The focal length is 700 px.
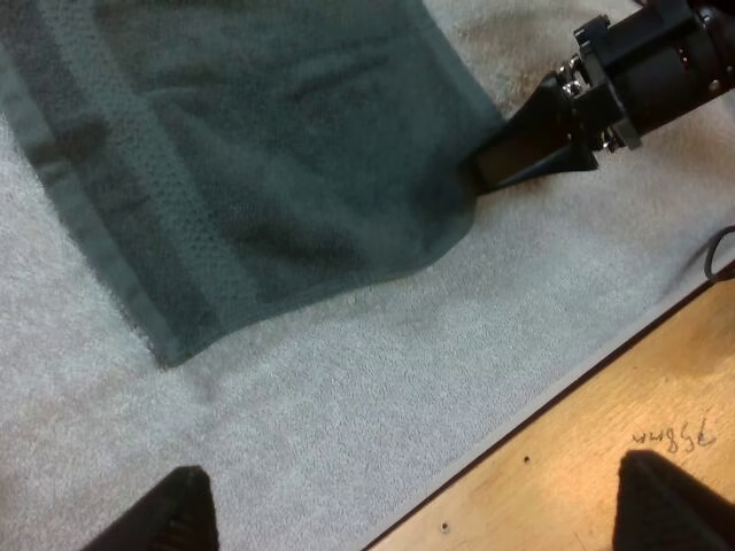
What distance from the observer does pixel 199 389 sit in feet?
1.118

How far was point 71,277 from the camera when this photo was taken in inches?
13.42

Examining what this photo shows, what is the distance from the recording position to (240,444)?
0.335 metres

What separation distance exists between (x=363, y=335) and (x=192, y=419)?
0.309 feet

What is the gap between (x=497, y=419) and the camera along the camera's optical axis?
14.43 inches

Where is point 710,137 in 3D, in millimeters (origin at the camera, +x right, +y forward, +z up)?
(224, 481, 103)

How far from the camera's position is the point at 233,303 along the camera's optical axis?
0.362m

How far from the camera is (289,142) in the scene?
0.398 m

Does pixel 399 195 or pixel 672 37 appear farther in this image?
pixel 399 195

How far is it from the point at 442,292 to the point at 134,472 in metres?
0.180

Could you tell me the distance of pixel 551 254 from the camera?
16.18 inches

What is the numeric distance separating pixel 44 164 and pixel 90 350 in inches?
3.83

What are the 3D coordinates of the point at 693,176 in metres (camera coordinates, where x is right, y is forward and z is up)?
(0.206, 0.467, 0.074)

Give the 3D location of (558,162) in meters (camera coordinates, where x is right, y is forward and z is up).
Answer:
(0.091, 0.360, 0.065)

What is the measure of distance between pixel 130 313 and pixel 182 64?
139 mm

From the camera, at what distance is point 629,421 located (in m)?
0.377

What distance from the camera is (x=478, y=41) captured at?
444 mm

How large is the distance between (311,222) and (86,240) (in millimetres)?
114

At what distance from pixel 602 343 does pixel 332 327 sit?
0.498 ft
